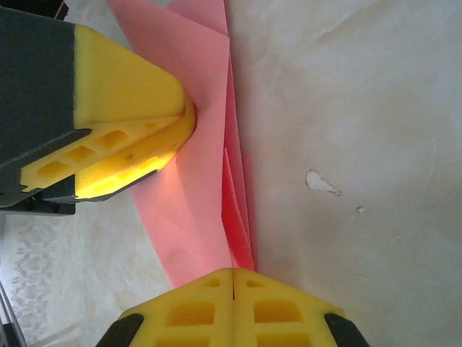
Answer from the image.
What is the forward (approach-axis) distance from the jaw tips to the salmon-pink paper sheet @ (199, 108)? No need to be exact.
6 cm.
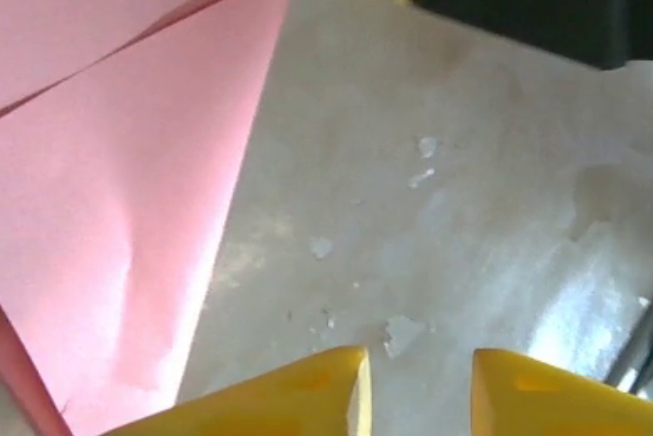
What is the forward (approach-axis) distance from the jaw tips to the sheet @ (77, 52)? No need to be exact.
6 cm.
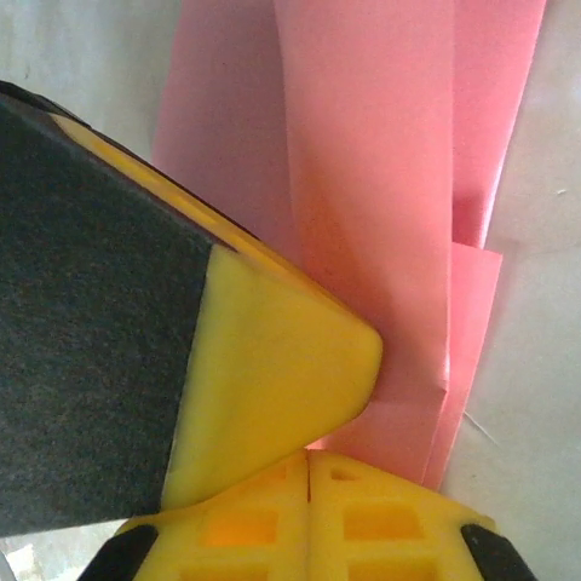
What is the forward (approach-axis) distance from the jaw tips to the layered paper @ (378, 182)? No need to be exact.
2 cm.
